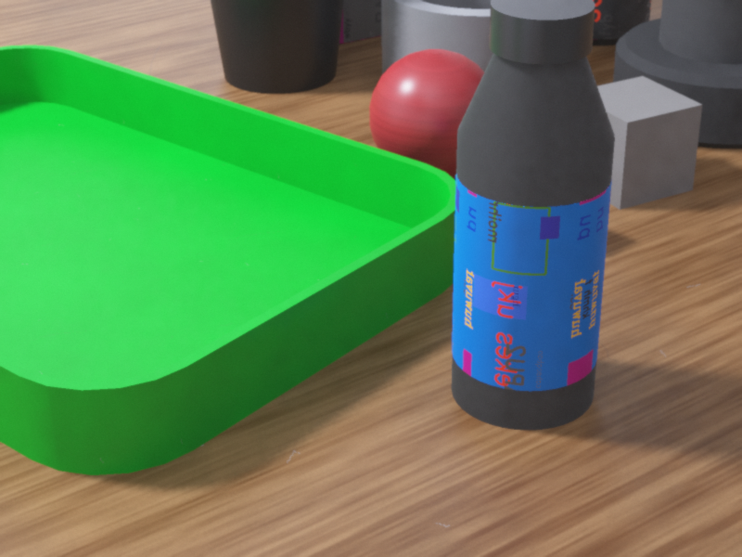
Where along the depth axis is the ball seen at x=424, y=106, counting from the camera (centimetres)? Leave out the unit.
Answer: 57.7
Based on this photo, what's the distance between the ball seen at x=424, y=106 and the bottle seen at x=531, y=221 (centimetres)? Leave out the unit.
Answer: 17.7
Work out how far the cube seen at x=650, y=140 is from the camera's viewpoint. Use centimetres. Leave out the unit.
Answer: 57.8
Tell me how far into the scene the surface at x=258, y=93 sits, measured from the camera. Use centimetres. Leave out the unit.
Answer: 70.9
From the surface at x=658, y=19, how far is the cube seen at x=650, y=140 (centimetres)? Leave out the unit.
Answer: 14.1
Which of the surface at x=658, y=19 and the bottle seen at x=531, y=221 is at the front, depth-wise?
Answer: bottle seen at x=531, y=221
The surface at x=99, y=245 is further than the surface at x=321, y=365 by how much (centimetres)? Leave out the unit.
Answer: 7.7
Am I right that the surface at x=617, y=462 is closer to the camera than the surface at x=30, y=155, or not?
Answer: yes
